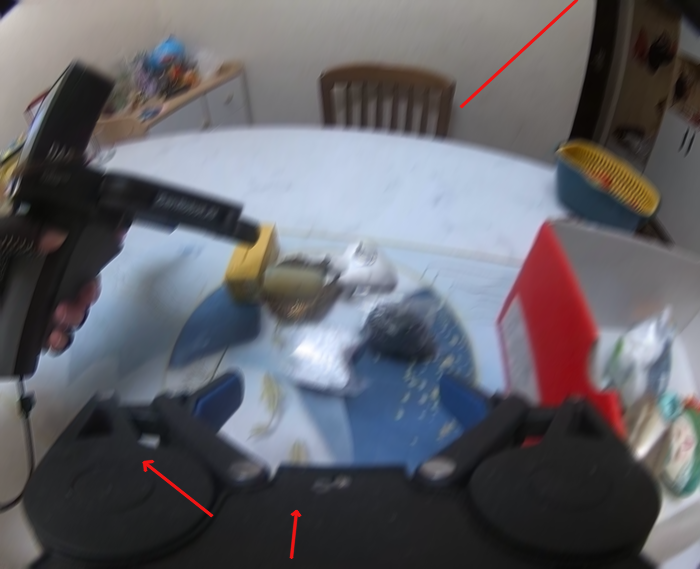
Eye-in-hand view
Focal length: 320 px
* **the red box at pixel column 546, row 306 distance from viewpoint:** 174 millimeters.
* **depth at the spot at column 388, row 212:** 366 millimeters.
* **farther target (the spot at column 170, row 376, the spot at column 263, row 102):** The spot at column 263, row 102.
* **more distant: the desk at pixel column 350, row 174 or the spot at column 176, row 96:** The spot at column 176, row 96.
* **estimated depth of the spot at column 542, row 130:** 968 millimeters.
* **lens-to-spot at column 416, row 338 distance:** 224 millimeters.
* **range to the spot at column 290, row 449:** 200 millimeters.
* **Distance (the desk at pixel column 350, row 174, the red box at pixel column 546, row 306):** 324 millimeters.
